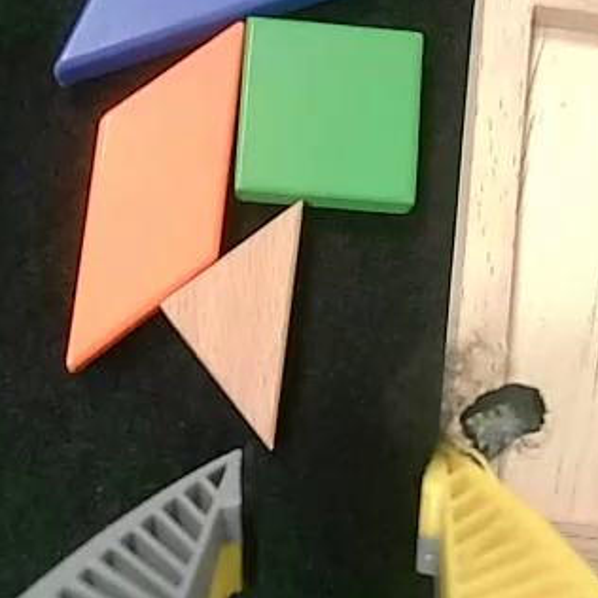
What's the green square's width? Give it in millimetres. My estimate is 35 mm.
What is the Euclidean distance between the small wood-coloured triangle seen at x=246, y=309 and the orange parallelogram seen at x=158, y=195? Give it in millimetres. roughly 27 mm
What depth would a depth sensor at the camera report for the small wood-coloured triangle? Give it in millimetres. It's about 160 mm away.
